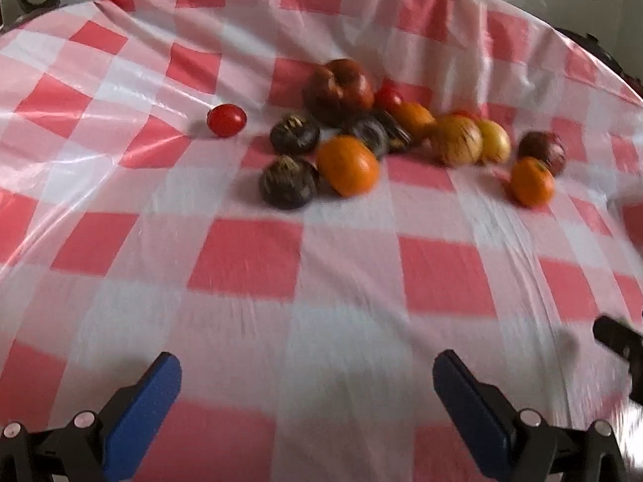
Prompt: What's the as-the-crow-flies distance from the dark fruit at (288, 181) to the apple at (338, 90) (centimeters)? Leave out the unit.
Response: 11.6

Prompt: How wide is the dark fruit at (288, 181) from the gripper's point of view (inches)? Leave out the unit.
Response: 1.4

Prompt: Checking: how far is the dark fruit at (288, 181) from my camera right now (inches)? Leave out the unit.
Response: 7.0

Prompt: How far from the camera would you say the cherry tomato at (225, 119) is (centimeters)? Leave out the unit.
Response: 23.3

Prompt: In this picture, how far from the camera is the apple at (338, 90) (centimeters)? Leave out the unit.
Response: 22.6

